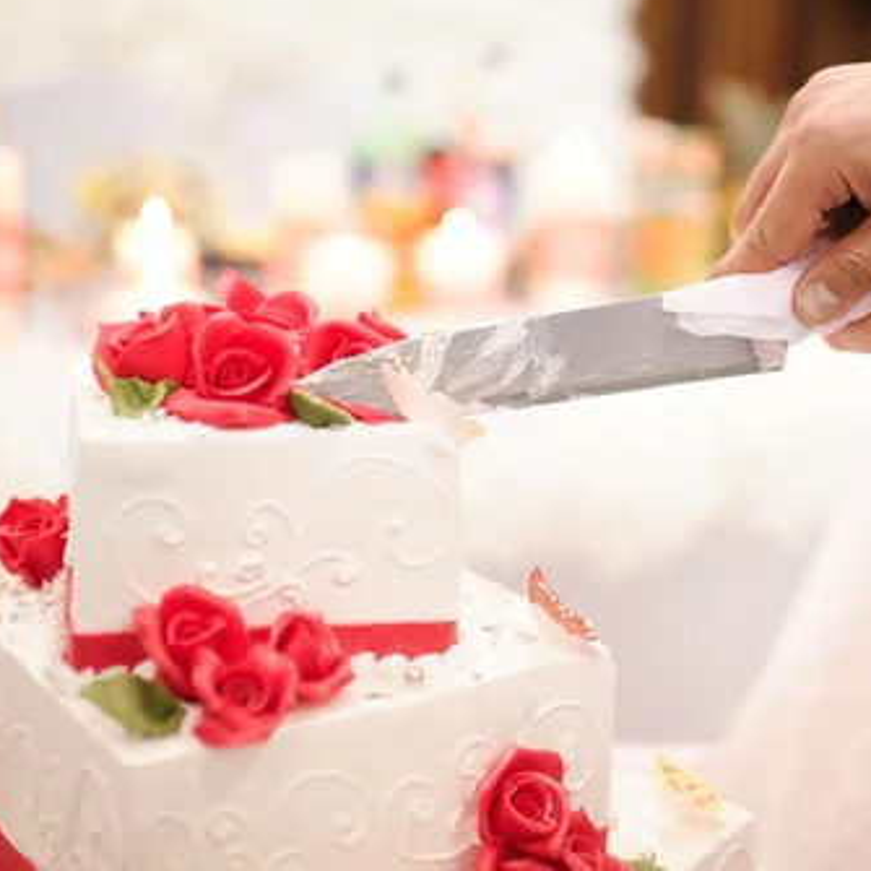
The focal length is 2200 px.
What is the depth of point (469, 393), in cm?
91.1
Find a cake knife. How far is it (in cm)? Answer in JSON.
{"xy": [547, 357], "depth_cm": 91.3}
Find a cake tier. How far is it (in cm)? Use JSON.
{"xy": [261, 526], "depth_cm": 87.4}
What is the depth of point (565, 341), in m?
0.913
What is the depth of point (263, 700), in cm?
83.0
